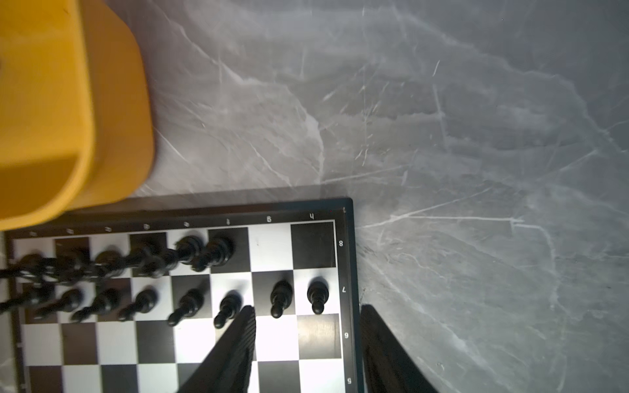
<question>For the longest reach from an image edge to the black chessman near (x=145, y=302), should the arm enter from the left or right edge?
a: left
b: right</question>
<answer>b</answer>
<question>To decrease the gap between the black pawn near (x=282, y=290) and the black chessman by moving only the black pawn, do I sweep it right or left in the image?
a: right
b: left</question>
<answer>b</answer>
